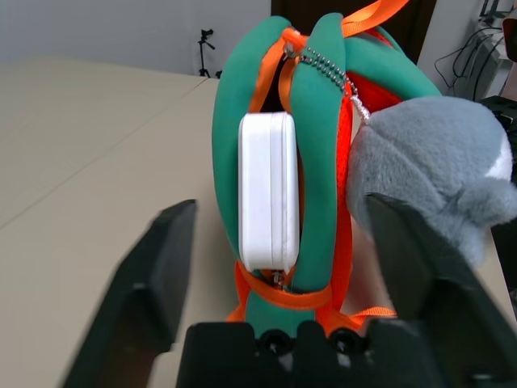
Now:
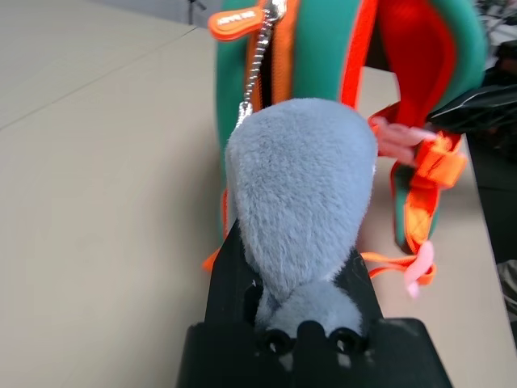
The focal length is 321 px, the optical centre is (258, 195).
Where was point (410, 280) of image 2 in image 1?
hidden
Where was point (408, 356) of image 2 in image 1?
on the gripper
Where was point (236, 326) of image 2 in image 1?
on the gripper
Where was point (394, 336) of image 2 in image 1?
on the gripper
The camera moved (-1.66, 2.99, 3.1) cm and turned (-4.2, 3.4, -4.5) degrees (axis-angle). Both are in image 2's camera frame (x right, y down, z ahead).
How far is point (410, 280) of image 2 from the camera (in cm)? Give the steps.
Same point in image 1: hidden, so can't triangulate
Estimated depth ≈ 21.4 cm
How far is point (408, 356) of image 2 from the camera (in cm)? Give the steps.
Same point in image 1: it moves with the camera, so can't triangulate
Estimated depth ≈ 5.7 cm
